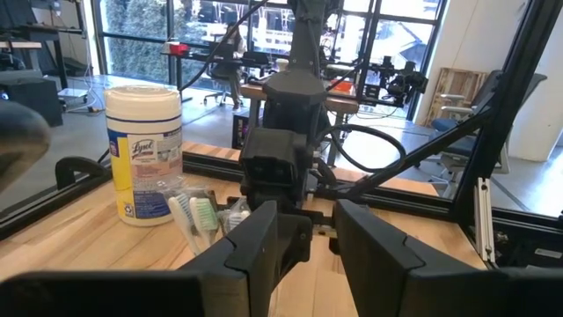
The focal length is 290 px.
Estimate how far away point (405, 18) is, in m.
4.158
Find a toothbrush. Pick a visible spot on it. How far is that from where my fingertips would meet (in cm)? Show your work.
Where the fingertips would meet: pixel (309, 211), depth ≈ 11.0 cm
Toothbrush: pixel (202, 210), depth ≈ 26.5 cm
Forward = object depth − fingertip depth = 26.5 − 11.0 = 15.5 cm
Right of the fingertips ≈ -8.5 cm
Down from the fingertips ≈ 2.6 cm
Total distance = √(forward² + right² + down²) = √(15.5² + (-8.5)² + 2.6²) = 17.9 cm
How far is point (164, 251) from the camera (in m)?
0.426
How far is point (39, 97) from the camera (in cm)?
289.4
